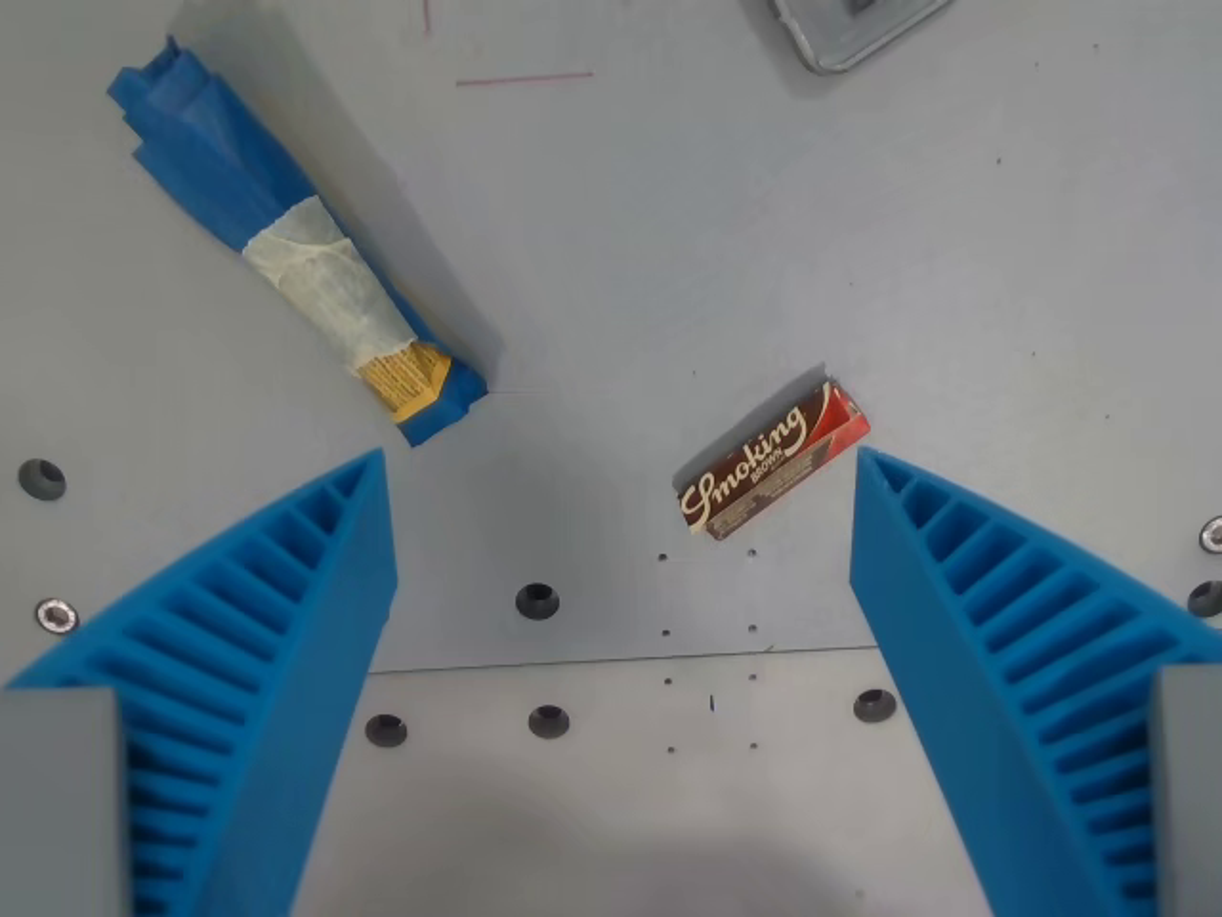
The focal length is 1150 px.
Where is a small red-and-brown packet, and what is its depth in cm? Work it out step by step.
Pixel: (772, 467)
Edge pixels: (689, 524), (853, 401)
Span in the image = √((853 − 689)² + (524 − 401)²) = 205 px
Physical span ≈ 7.6 cm
Distance from the camera = focal length × physical span / span in the image = 1150 × 7.6 / 205 = 42.6 cm
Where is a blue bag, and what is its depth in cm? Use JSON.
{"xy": [298, 239], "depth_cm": 37.8}
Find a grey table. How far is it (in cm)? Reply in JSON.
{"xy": [629, 249], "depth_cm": 41.2}
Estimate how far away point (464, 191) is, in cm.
40.3
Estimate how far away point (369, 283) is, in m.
0.391
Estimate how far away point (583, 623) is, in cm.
48.0
